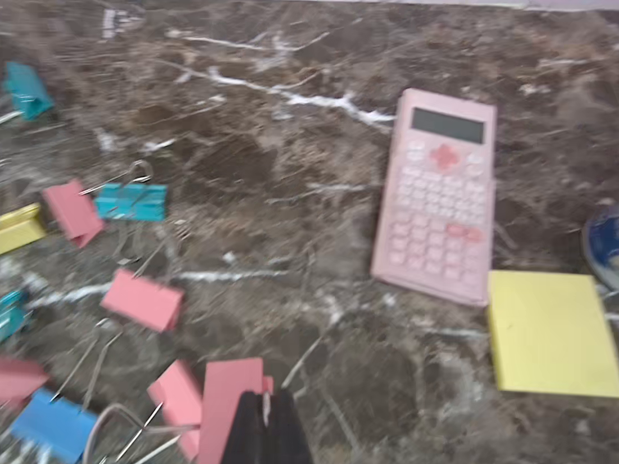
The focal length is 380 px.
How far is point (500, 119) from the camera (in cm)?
33.9
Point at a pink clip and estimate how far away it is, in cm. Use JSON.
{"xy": [73, 209], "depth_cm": 30.3}
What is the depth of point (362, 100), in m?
0.35
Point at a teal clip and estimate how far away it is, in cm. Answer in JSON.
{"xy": [32, 102], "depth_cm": 34.7}
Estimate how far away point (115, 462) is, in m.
0.25
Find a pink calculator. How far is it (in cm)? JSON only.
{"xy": [433, 235], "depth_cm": 28.3}
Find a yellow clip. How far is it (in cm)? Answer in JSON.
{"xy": [13, 228], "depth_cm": 29.5}
